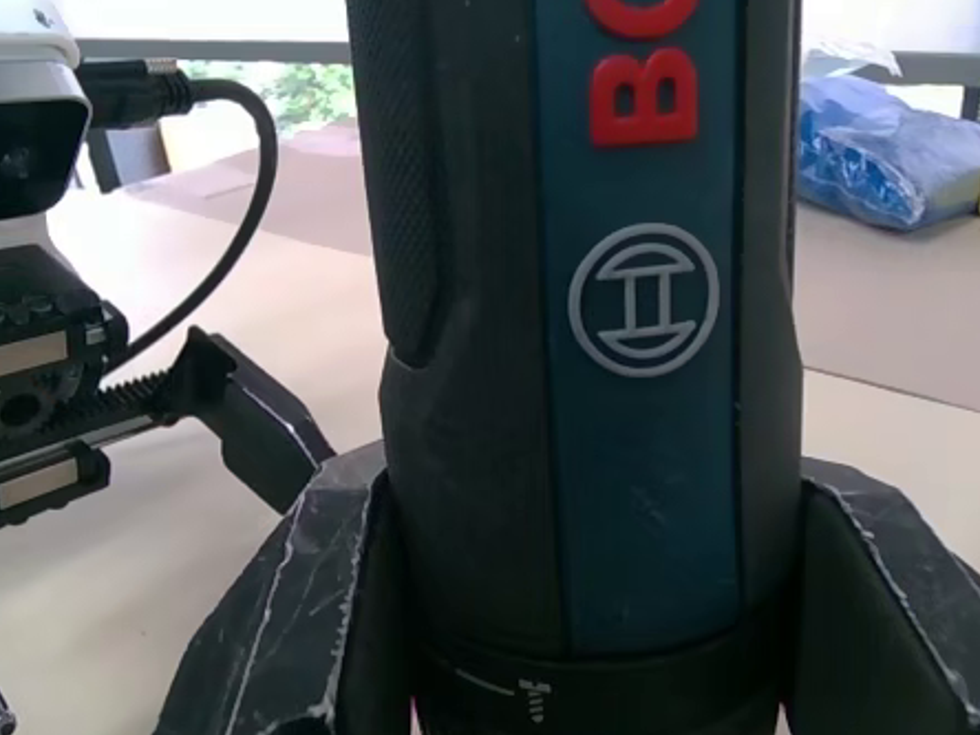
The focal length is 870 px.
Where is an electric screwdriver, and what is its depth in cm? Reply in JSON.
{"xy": [574, 14], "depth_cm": 6.0}
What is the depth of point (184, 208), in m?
0.635
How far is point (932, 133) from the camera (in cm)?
52.6
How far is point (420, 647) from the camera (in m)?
0.080
